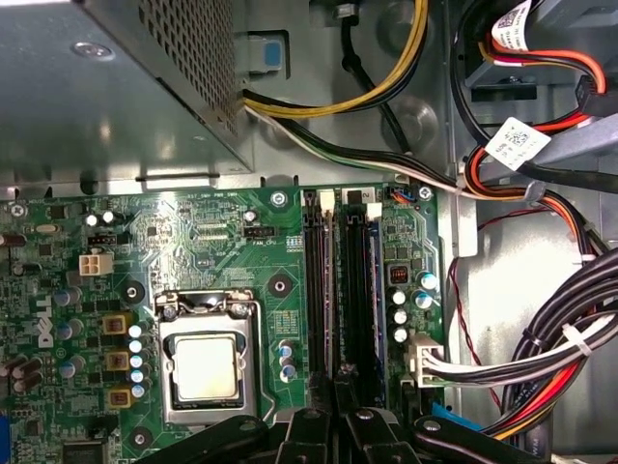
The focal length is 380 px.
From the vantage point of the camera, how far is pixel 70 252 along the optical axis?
0.193 metres

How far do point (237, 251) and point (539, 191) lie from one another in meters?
0.139

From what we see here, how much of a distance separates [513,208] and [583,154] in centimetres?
10.2

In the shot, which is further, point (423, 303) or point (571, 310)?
point (423, 303)

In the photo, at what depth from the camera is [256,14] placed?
20.2cm

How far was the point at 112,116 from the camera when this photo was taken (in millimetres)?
98

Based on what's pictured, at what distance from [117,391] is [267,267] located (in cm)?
9.5

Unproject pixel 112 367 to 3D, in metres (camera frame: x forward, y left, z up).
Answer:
(0.185, 0.095, -0.064)

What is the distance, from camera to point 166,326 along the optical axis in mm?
187

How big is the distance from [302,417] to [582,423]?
193 millimetres

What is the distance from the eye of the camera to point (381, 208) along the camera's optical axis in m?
0.191

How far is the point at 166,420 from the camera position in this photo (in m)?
0.188

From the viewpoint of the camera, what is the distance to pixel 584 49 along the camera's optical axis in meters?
0.154

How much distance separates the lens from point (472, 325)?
203mm

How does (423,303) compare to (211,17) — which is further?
(423,303)

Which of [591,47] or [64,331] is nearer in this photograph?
[591,47]

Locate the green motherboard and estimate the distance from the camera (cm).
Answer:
[193,241], 19.2 cm

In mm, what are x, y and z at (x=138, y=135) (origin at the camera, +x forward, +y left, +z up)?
(119, 53, 32)
